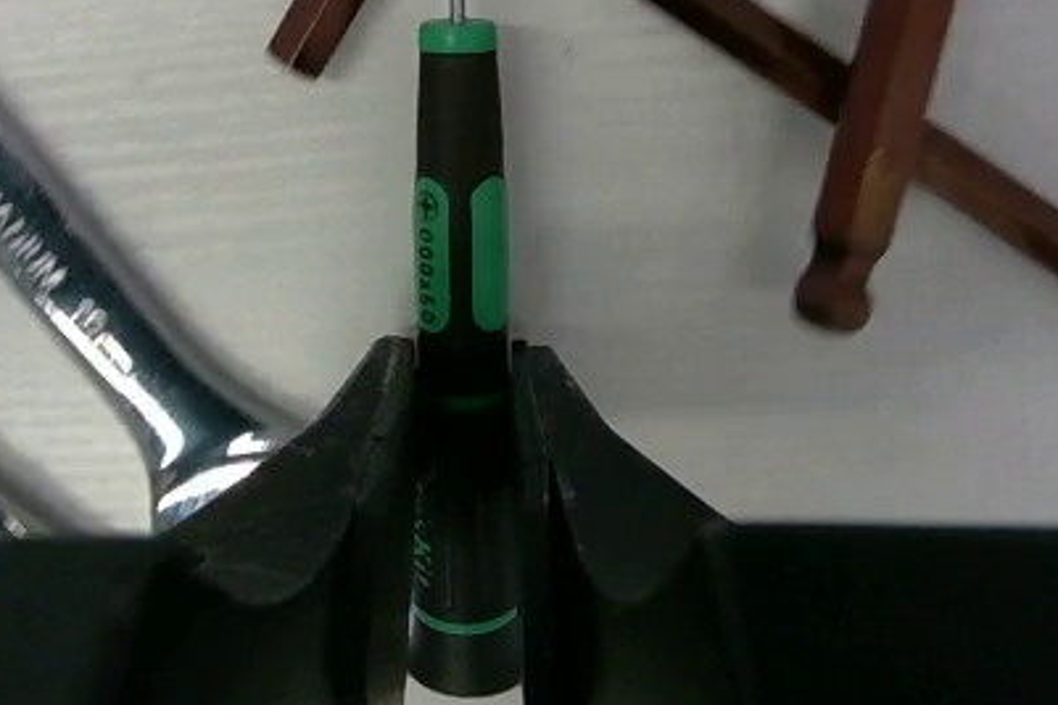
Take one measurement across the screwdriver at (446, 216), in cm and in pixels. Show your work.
Physical size ≈ 1.2 cm
Edges: (415, 216), (505, 216)
Apparent size = 505 - 415 = 90 px
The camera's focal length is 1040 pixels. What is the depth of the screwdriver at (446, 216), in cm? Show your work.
Depth = focal length × physical size / apparent size = 1040 × 1.2 / 90 = 13.9 cm
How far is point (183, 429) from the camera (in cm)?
15.3
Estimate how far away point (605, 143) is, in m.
0.145
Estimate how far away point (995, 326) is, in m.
0.153
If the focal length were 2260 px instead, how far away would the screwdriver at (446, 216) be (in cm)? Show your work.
Depth = focal length × physical size / apparent size = 2260 × 1.2 / 90 = 30.1 cm
